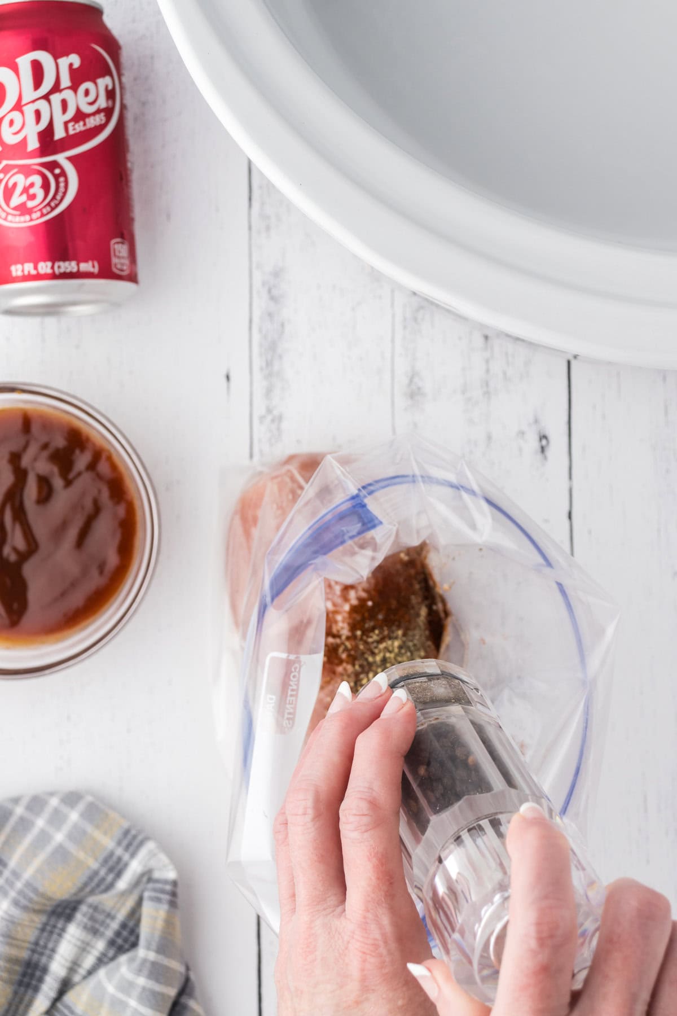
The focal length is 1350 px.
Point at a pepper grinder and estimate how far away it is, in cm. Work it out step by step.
Pixel: (471, 824)
Endpoints: (429, 660), (492, 1001)
Apparent size = √((492 - 429)² + (1001 - 660)²) = 347 px
True size ≈ 10.4 cm
Depth = focal length × true size / apparent size = 1350 × 10.4 / 347 = 40.5 cm
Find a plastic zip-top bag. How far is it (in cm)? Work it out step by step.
Pixel: (444, 604)
Endpoints: (237, 636), (610, 604)
Apparent size = √((610 - 237)² + (636 - 604)²) = 374 px
True size ≈ 15.0 cm
Depth = focal length × true size / apparent size = 1350 × 15.0 / 374 = 54.1 cm
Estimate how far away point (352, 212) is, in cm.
34.9
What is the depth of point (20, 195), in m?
0.529
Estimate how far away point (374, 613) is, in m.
0.534
